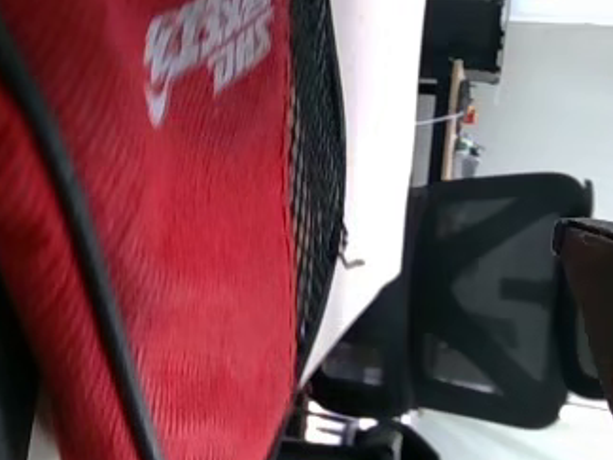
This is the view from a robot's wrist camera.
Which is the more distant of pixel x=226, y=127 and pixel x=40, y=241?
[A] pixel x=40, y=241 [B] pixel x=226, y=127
B
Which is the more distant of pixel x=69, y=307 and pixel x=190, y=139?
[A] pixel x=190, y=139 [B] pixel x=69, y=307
A
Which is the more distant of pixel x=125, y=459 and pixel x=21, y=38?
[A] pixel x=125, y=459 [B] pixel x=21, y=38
A
